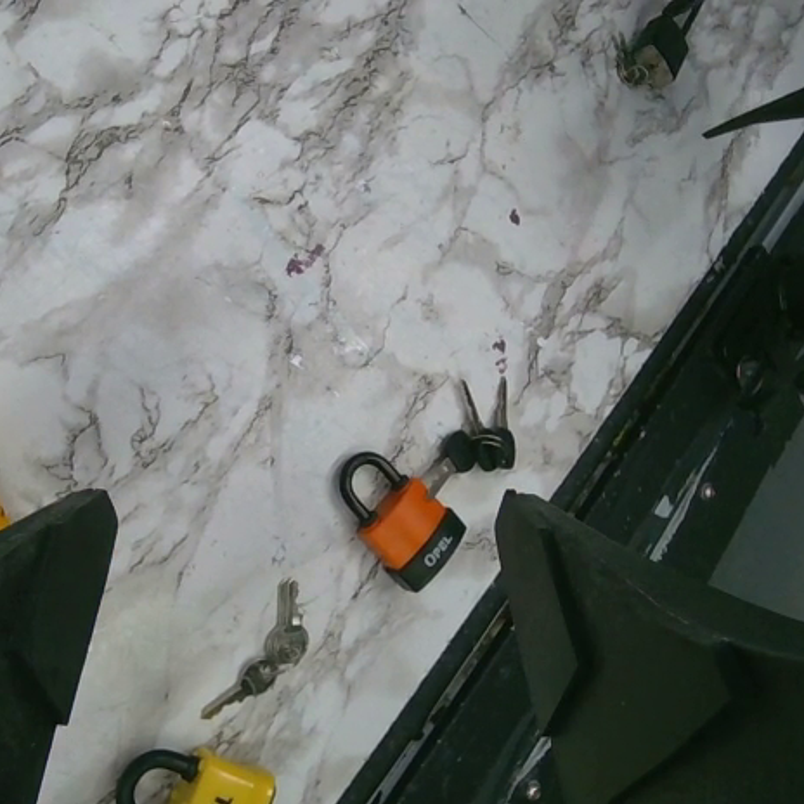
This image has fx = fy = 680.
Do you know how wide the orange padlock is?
4.2 cm.
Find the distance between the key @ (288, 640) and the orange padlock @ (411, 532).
8.0 cm.
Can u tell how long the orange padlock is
7.3 cm.
